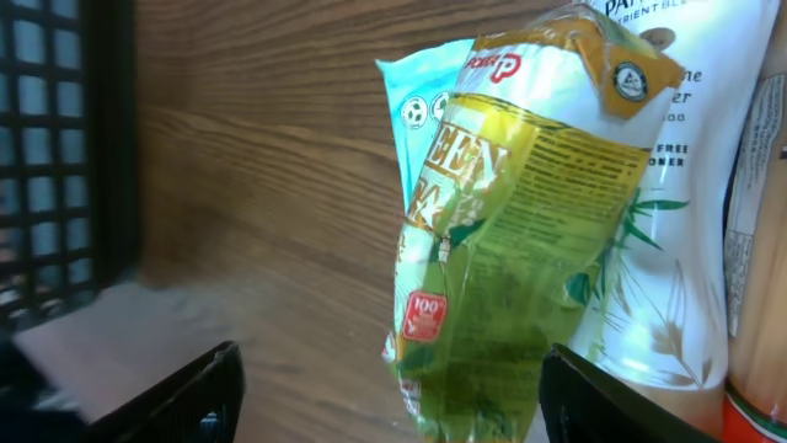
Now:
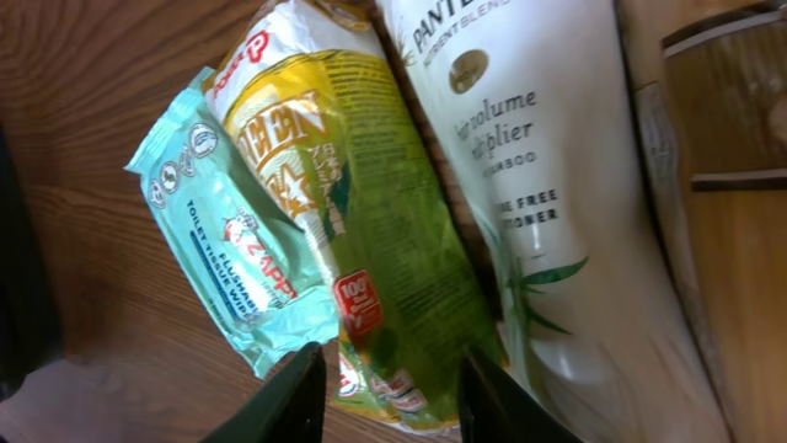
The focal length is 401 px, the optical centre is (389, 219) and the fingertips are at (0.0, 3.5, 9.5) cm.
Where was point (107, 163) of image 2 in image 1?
[253, 92]
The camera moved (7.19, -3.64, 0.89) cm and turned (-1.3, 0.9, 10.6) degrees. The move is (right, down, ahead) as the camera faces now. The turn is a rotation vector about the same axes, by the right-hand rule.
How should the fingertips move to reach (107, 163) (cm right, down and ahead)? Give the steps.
Match in image 1: (253, 92)
Lens distortion: small
With the camera's turn undone = (253, 92) rotated by (1.3, -0.9, -10.6) degrees = (223, 109)
Parallax in x = 223 - 107 = 116 px
Pixels from centre = 223 - 389 = -166 px
Depth = (focal length · move right - pixels from centre · move ahead) / parallax = (401 · 7.19 - (-166) · 0.89) / 116 = (2883.19 - (-147.74)) / 116 = 3030.93 / 116 = 26.1 cm
Right of the camera ≈ -18.6 cm
Down from the camera ≈ -3.7 cm
From the fingertips = (right, down, depth) - fingertips = (-18.6, -3.7, 26.1) - (0.0, 3.5, 9.5) = (-18.6, -7.2, 16.6) cm
Would closing now pinch that exact spot? no
